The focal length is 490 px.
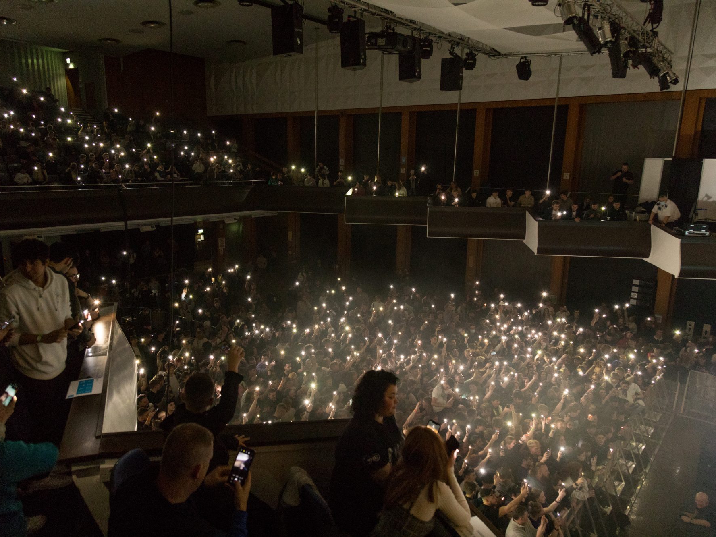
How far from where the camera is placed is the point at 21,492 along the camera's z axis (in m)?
1.98

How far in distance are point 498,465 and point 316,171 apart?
29.7 ft

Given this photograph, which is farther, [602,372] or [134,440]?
[602,372]

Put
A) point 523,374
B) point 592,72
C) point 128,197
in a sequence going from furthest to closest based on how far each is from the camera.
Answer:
point 592,72 > point 128,197 > point 523,374

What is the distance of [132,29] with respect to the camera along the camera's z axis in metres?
11.1

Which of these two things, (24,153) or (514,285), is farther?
(514,285)

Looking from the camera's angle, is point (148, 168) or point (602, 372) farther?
point (148, 168)

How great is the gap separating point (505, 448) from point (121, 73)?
14058 millimetres

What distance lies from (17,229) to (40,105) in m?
4.67

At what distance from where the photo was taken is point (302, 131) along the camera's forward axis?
14556 mm

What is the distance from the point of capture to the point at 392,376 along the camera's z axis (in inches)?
87.3

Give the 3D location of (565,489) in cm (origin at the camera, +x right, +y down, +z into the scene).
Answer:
(184, 196, 439)

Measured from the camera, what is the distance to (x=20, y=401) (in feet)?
7.34

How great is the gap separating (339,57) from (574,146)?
6.43 metres

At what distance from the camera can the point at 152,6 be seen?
30.7ft

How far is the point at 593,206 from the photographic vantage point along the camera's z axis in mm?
8821

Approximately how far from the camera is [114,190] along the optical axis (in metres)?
7.79

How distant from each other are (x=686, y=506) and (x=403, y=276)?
819cm

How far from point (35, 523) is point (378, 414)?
4.89 ft

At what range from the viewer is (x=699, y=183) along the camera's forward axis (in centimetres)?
877

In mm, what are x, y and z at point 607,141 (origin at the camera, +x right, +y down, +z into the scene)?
(5272, -2693, 10466)

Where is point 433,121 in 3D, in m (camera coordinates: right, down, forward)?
(1.93, -3.74, 12.51)

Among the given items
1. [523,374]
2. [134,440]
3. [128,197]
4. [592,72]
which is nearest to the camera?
[134,440]
